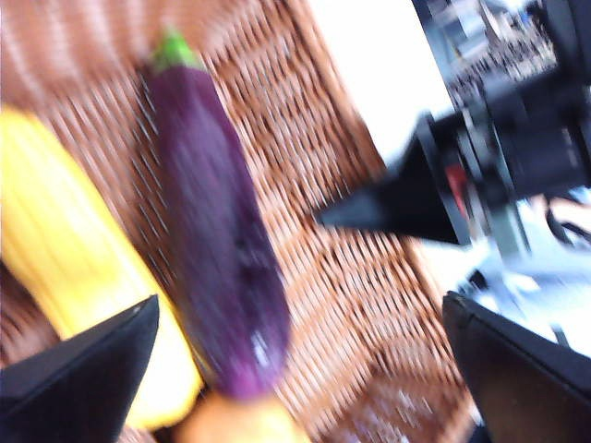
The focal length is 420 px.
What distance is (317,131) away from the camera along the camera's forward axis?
0.772 feet

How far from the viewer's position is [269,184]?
241mm

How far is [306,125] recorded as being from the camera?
0.236 meters

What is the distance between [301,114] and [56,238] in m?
0.136

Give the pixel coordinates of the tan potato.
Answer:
[241, 427]

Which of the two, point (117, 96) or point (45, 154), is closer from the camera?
point (45, 154)

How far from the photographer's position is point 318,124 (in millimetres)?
234

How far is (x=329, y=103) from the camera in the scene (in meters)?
0.234

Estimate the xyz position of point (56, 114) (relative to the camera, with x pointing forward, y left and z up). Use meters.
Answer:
(0.200, 0.116, 0.051)

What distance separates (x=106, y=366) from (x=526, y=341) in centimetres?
7.8

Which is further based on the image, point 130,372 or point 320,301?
point 320,301

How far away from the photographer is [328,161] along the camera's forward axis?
23.7 cm

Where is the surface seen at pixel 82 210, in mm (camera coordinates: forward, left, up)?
(189, 99, 5)

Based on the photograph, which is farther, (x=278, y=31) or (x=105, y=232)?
(x=278, y=31)

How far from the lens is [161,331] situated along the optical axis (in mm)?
194

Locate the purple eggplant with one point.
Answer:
[217,232]

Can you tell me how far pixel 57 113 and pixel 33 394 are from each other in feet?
0.578

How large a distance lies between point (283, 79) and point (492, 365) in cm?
19.0

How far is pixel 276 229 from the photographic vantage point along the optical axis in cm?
23.9
